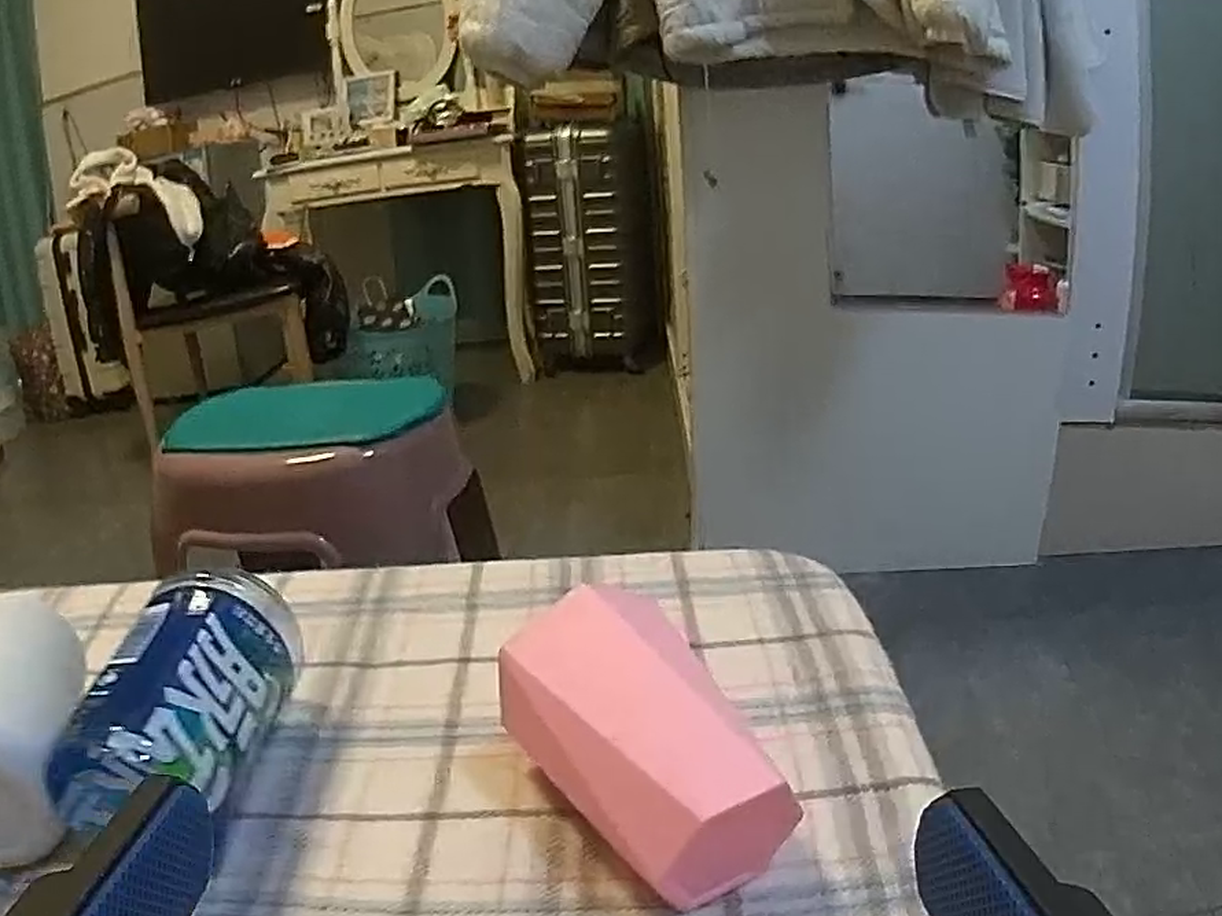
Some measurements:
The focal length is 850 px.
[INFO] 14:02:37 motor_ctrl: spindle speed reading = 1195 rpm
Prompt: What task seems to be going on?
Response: Picking up an object from the table

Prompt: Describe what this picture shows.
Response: A gripper reaches over a plaid-covered table holding a pink faceted object and a blue-labelled container, with a stool, a dressing table, suitcases and hanging clothes in the room behind.

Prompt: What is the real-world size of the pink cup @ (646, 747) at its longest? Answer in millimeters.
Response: 108 mm or so.

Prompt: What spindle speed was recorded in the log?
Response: 1195 rpm

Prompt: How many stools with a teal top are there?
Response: There is one stool with a teal top.

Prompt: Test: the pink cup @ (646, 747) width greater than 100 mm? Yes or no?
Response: No

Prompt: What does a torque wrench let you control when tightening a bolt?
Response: It lets you control how much turning force is applied to the bolt.

